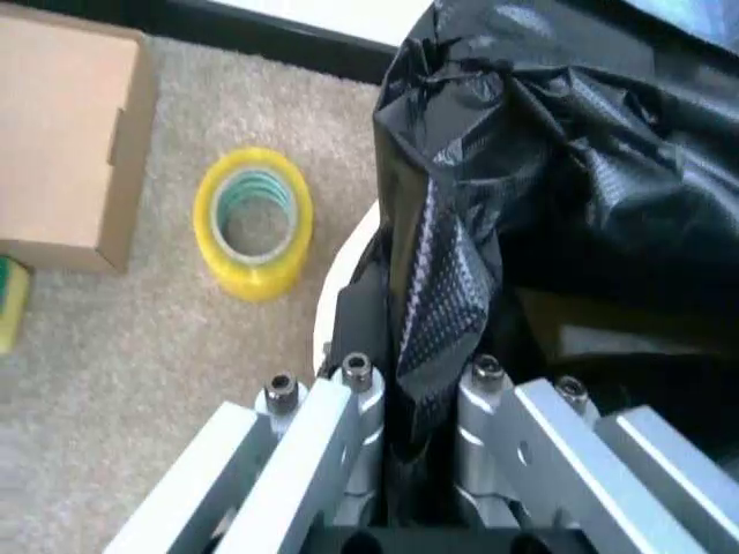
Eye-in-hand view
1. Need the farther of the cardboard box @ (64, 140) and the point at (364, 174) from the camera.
The point at (364, 174)
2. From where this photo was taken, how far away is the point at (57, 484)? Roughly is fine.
32 centimetres
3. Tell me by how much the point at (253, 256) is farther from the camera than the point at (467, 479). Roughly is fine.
31 centimetres
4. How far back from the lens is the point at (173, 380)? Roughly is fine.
36 centimetres
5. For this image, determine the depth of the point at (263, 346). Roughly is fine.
39 centimetres
